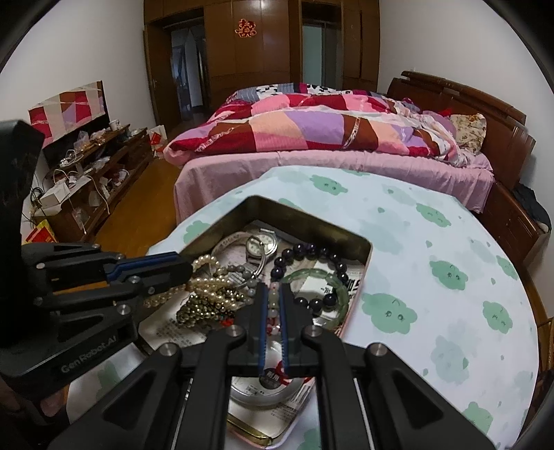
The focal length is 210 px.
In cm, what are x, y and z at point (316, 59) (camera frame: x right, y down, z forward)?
(82.8, -316.2, 274.1)

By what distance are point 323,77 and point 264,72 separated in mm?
1279

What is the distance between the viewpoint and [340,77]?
2371 mm

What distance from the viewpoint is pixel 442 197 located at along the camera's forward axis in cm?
31.0

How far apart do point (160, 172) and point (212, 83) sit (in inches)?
69.96

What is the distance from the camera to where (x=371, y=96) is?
1.069 metres

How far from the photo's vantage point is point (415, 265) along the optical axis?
0.217 m

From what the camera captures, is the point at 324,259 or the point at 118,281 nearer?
the point at 118,281

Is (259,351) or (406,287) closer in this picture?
(259,351)

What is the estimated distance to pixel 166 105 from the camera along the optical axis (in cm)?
275.6

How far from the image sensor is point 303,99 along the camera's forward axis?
37.74 inches

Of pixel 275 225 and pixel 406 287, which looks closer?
pixel 406 287

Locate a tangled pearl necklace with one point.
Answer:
(204, 295)

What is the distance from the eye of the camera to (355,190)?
323mm

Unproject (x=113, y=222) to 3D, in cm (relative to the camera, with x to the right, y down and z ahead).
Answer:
(-117.0, -10.3, 126.0)

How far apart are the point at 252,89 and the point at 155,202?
130.7 centimetres

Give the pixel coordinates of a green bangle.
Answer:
[340,292]

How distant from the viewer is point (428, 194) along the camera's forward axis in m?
0.317

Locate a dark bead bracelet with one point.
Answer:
(312, 252)

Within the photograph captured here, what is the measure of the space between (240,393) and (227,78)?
3374 mm

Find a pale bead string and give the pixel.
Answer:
(274, 297)
